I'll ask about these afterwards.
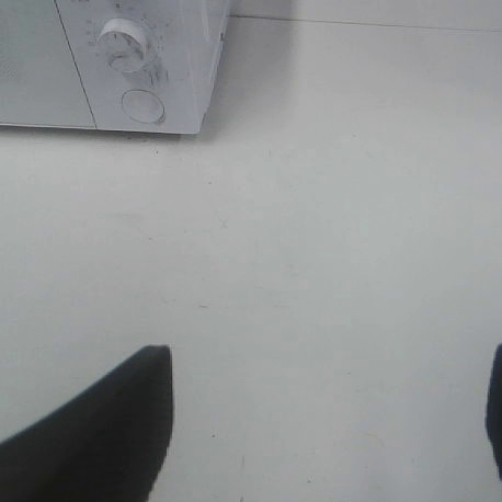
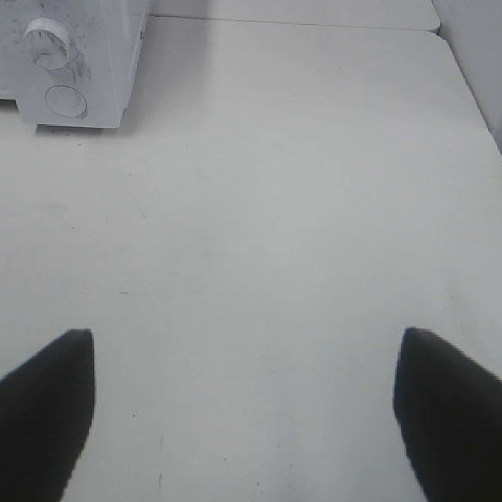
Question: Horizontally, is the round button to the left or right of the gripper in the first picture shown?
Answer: left

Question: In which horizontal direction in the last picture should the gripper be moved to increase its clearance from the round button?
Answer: right

